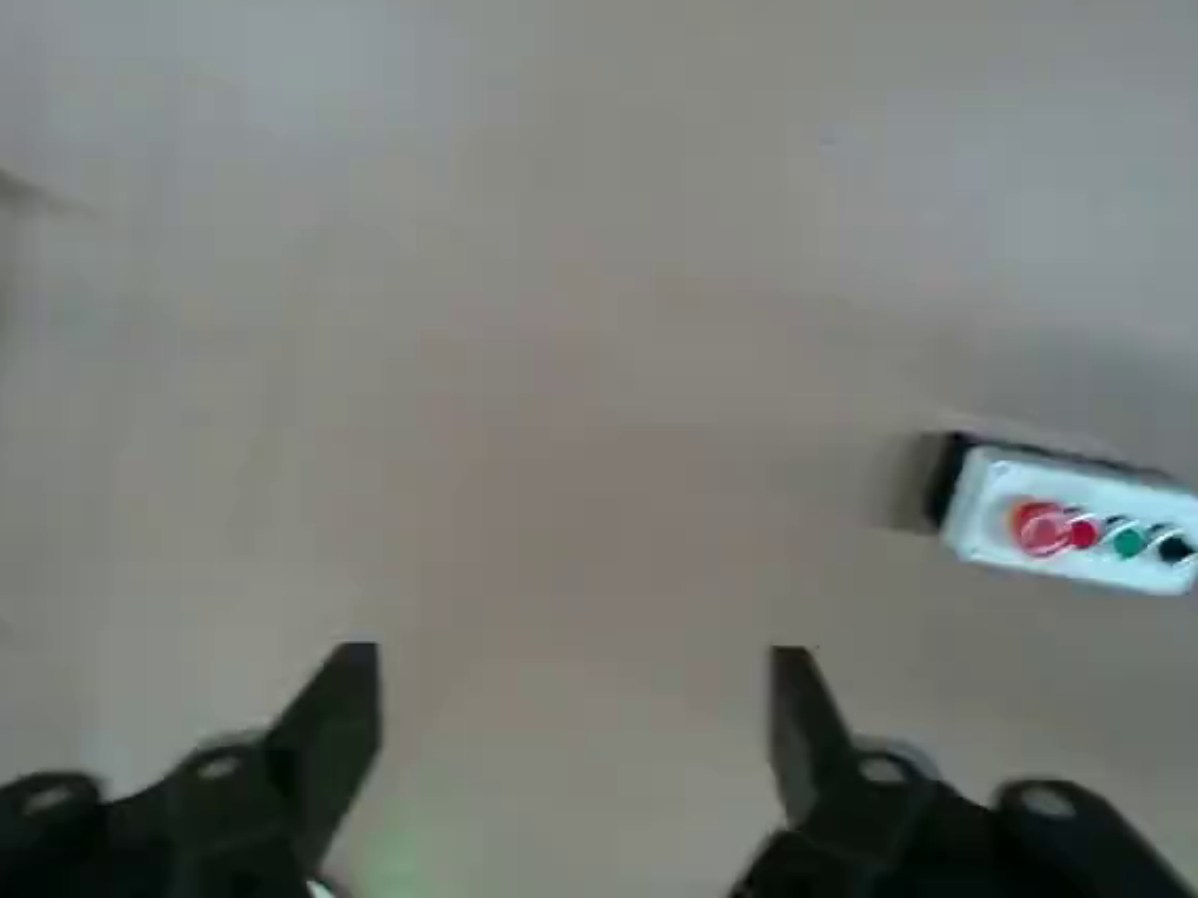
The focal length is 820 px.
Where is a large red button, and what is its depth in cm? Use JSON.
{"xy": [1041, 524], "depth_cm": 52.1}
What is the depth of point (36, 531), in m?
0.570
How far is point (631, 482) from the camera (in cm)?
58.3
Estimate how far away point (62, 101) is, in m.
0.495
